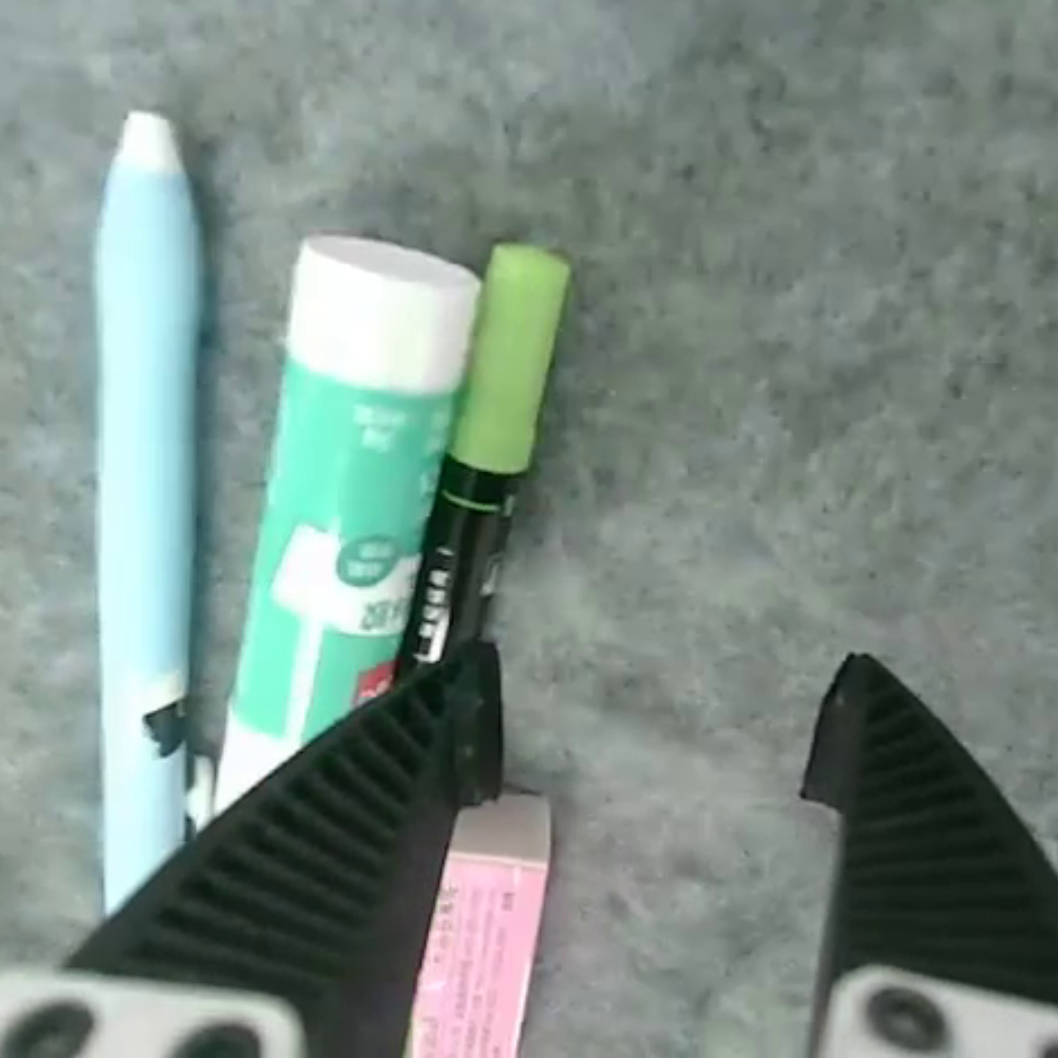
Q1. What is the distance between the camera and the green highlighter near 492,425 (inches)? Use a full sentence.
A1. Seen from the camera, the green highlighter near 492,425 lies at a depth of 4.7 in.

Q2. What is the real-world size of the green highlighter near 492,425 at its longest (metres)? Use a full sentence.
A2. From one end to the other, the green highlighter near 492,425 is roughly 0.053 m.

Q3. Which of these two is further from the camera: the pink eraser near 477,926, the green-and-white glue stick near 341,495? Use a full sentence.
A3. Of the pink eraser near 477,926 and the green-and-white glue stick near 341,495, the one sitting further away is the pink eraser.

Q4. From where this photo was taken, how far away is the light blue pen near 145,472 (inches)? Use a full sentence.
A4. The depth of the light blue pen near 145,472 is 4.7 in.

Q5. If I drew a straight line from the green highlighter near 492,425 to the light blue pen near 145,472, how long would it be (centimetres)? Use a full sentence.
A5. Measured in 3D, the distance from the green highlighter near 492,425 to the light blue pen near 145,472 is 4.1 cm.

